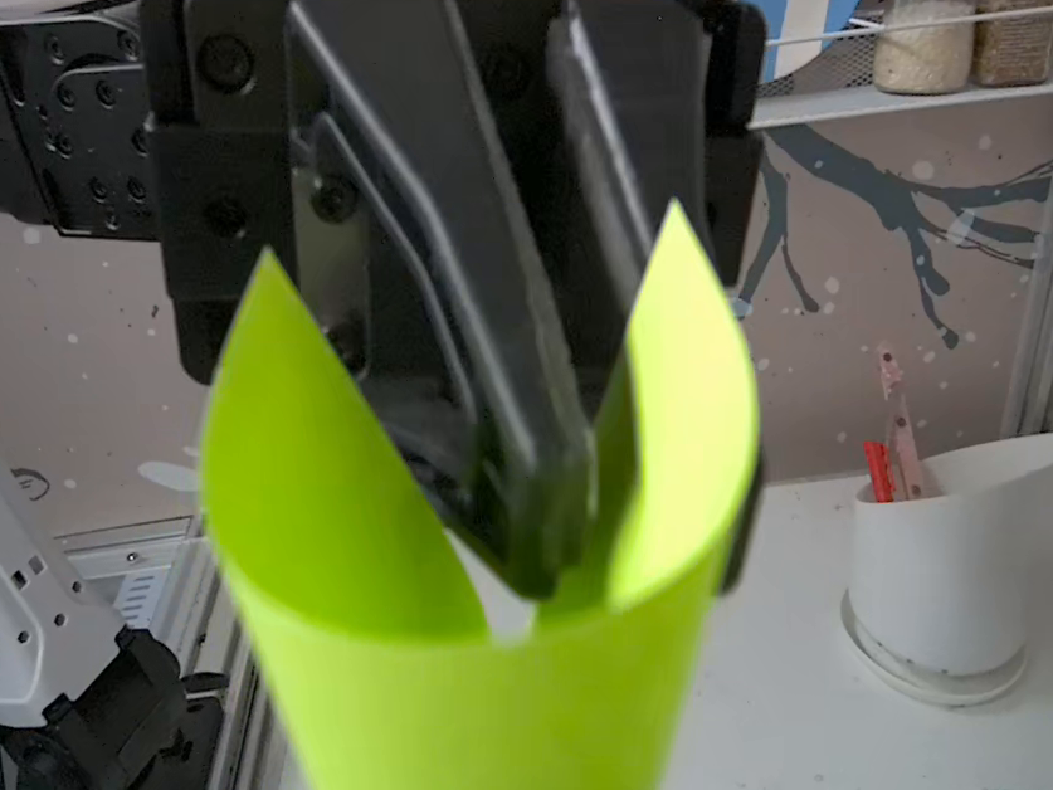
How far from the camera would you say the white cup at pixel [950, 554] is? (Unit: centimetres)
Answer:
50.0 centimetres
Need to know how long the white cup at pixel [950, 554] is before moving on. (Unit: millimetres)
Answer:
163 millimetres
